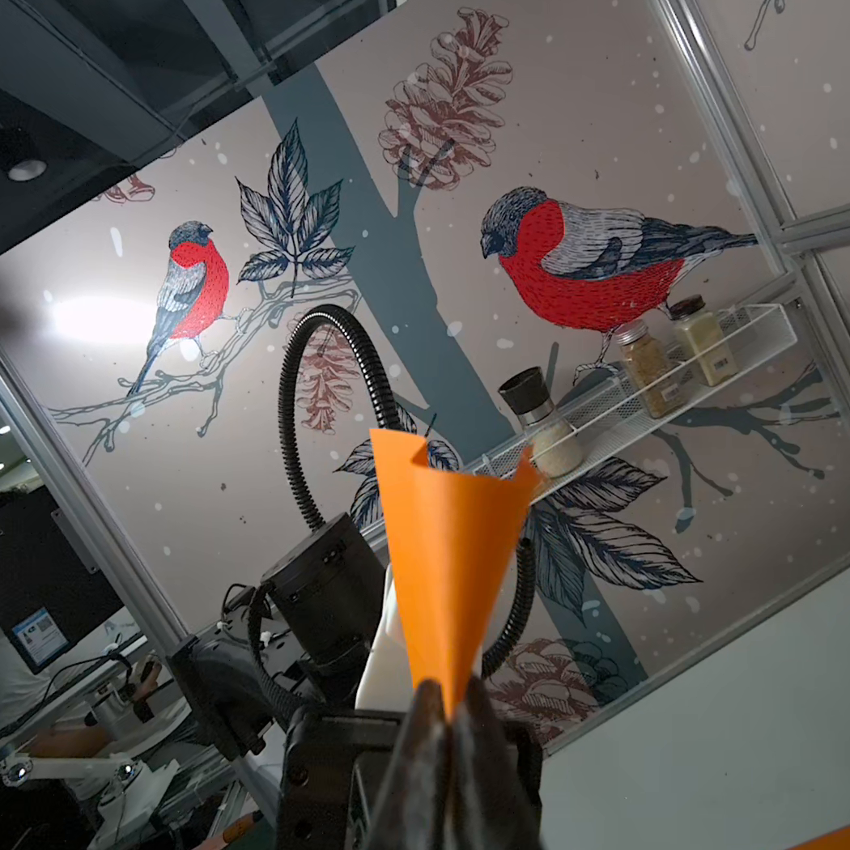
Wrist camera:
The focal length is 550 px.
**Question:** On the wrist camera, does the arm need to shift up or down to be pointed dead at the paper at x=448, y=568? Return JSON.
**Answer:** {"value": "up"}

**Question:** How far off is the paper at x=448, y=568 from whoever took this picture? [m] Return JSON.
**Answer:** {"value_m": 0.085}

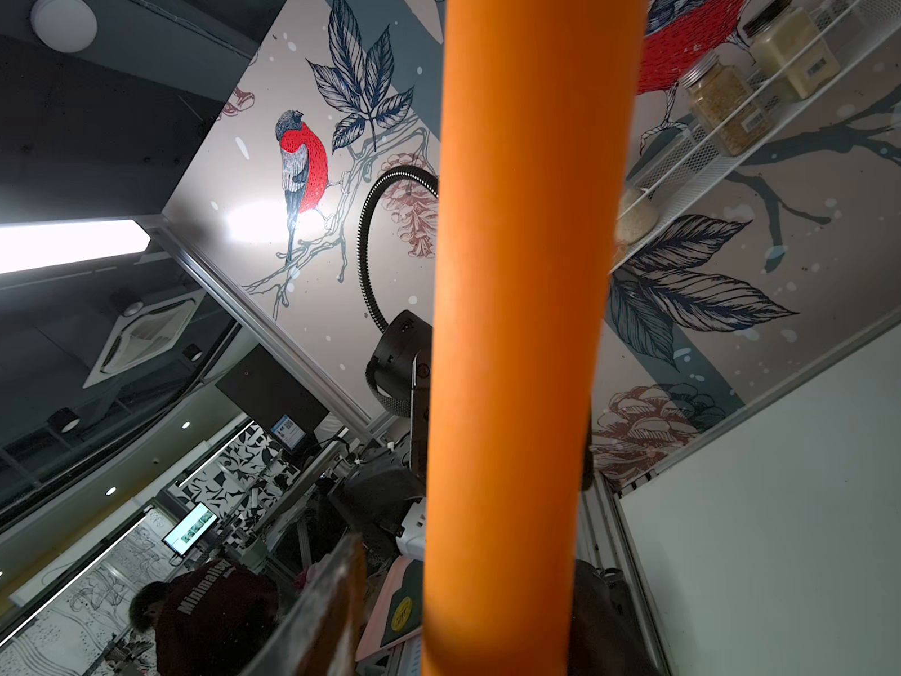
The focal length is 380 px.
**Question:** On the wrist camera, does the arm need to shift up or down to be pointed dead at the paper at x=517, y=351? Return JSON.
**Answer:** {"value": "up"}

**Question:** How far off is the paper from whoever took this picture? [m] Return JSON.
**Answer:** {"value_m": 0.055}

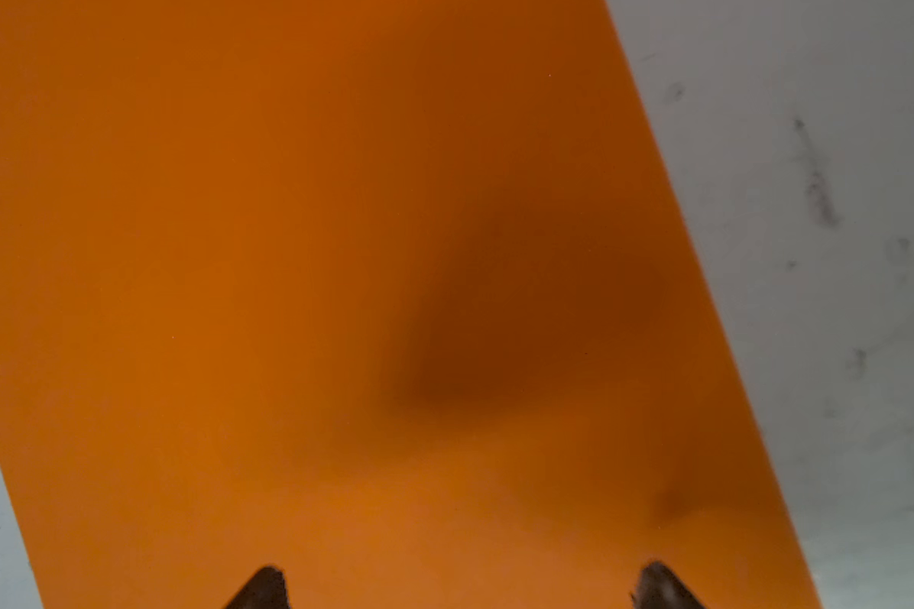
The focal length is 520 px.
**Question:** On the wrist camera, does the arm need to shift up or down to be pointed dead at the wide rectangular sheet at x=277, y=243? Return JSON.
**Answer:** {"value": "up"}

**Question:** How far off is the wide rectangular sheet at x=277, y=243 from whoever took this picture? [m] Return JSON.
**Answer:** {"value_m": 0.133}

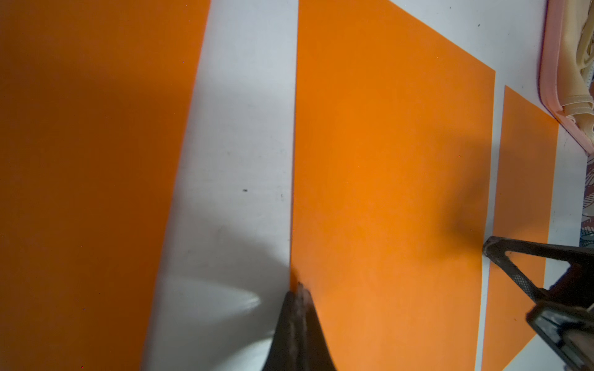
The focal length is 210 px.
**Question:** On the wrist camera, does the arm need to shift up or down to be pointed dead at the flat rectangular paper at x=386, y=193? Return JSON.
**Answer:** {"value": "up"}

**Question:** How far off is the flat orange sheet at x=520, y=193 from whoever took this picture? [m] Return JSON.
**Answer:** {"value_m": 0.239}

